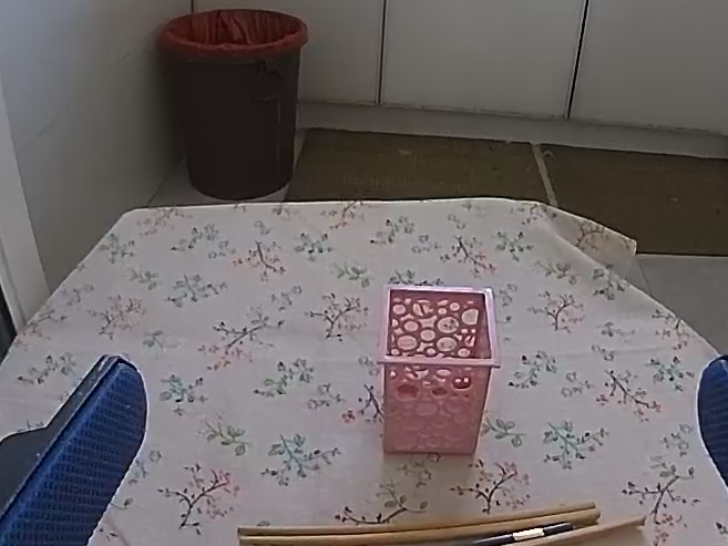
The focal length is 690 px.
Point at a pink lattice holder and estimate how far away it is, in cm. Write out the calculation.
Location: (422, 402)
Edges: (382, 369), (492, 371)
Apparent span = √((492 − 382)² + (371 − 369)²) = 110 px
Physical span ≈ 7.0 cm
Depth = focal length × physical span / apparent span = 690 × 7.0 / 110 = 43.9 cm
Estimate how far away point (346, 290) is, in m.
0.621
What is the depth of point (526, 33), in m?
1.362
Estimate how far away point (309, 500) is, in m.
0.421
